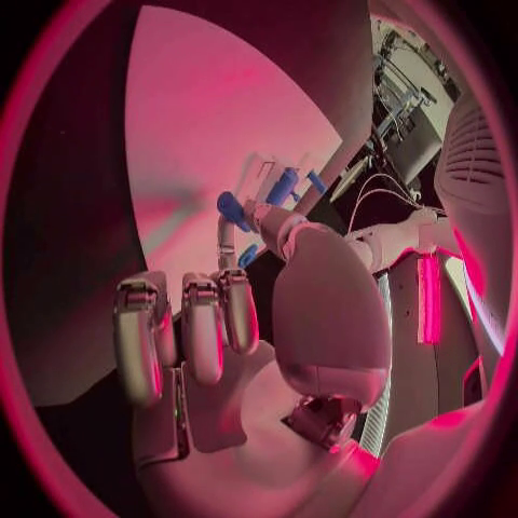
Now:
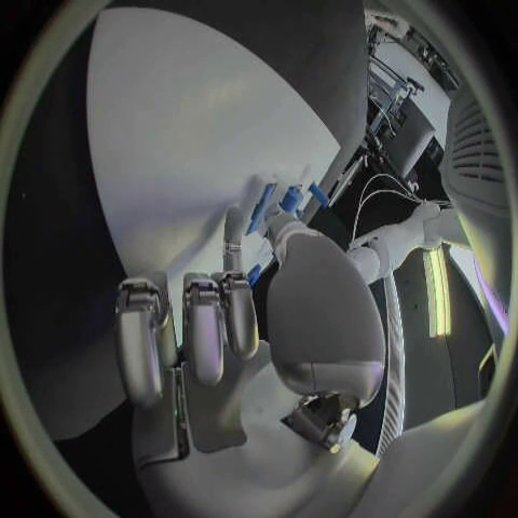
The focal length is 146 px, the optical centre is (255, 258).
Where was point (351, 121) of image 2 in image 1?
[354, 117]
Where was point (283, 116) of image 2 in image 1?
[283, 104]
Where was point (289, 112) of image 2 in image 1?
[289, 101]
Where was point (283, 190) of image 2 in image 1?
[280, 170]
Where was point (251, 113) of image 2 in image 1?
[254, 99]
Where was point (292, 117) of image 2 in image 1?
[292, 106]
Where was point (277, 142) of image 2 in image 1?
[277, 127]
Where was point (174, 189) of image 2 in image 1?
[183, 156]
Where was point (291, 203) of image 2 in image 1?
[288, 183]
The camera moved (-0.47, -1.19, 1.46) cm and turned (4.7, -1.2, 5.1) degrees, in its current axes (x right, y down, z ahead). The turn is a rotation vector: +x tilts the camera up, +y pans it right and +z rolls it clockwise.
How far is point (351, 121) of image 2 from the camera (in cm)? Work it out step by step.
Same point in image 1: (354, 117)
Lens distortion: too large to triangulate
Depth by eye ≈ 21.2 cm
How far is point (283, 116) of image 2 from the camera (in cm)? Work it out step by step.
Same point in image 1: (283, 104)
Lens distortion: too large to triangulate
Depth by eye ≈ 9.2 cm
